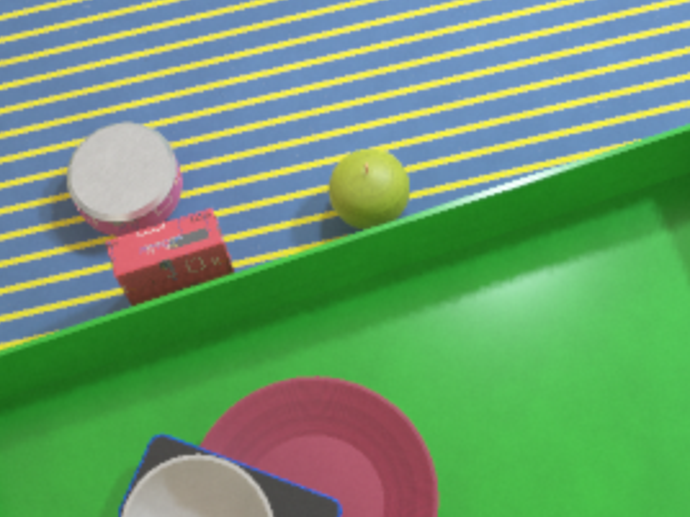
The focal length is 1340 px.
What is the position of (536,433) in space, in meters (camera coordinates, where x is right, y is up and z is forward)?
(0.133, -0.122, 0.938)

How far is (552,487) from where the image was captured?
922 mm

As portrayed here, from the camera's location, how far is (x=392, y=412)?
929mm

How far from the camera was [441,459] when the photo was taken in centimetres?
93.6

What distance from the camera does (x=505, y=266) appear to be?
3.252ft

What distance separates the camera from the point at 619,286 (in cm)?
97.8

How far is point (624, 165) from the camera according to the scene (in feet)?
3.16

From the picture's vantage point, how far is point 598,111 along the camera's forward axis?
3.416 feet

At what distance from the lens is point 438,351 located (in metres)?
0.97

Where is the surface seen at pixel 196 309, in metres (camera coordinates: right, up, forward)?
(-0.105, -0.037, 0.949)

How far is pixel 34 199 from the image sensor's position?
1047 millimetres
